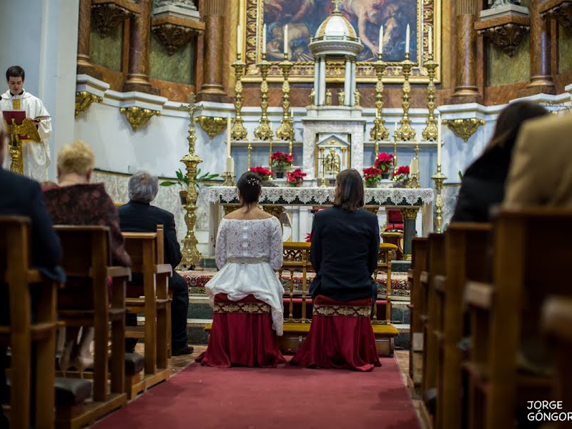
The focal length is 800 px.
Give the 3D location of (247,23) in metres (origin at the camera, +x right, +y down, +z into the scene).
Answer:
(-0.61, -3.01, 12.64)

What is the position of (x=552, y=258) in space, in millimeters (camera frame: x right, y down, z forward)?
(693, 114, 2095)

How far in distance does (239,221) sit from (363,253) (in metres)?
0.93

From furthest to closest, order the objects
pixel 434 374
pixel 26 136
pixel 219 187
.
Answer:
pixel 219 187
pixel 26 136
pixel 434 374

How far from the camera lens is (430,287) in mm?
4107

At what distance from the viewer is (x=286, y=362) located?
20.0ft

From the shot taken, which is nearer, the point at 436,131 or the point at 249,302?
the point at 249,302

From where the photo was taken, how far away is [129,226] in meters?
5.80

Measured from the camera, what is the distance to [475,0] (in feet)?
39.7

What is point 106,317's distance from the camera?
397 centimetres

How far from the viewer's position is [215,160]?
40.0 feet

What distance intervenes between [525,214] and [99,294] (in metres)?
2.45

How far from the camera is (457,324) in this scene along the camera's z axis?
317 cm

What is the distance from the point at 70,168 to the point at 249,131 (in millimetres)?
8401

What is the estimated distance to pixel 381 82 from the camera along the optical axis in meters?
11.4

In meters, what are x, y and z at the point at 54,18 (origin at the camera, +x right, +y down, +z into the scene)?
(-2.87, -2.43, 9.94)

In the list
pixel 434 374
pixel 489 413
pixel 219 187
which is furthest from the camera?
pixel 219 187

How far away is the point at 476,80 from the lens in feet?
39.7

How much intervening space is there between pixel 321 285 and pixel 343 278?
0.57ft

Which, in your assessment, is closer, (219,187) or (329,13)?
(219,187)

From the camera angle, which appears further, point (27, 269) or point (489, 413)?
point (27, 269)

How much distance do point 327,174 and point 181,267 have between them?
98.7 inches

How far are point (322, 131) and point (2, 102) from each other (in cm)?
440
